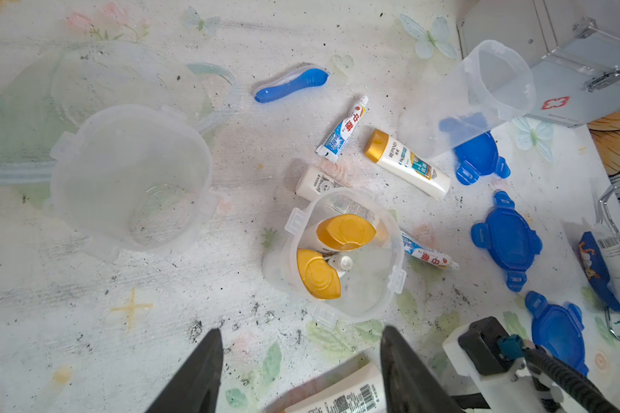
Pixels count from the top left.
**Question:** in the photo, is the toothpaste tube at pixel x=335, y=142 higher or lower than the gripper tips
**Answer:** Higher

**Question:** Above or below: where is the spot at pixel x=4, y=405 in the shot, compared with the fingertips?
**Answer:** Below

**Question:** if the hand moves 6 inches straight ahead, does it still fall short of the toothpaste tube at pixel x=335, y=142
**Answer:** Yes

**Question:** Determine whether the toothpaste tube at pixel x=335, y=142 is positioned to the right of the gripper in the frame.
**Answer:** Yes

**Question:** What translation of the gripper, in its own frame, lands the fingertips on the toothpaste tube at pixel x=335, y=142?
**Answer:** Right 1.5 inches; down 1.2 inches; forward 10.8 inches

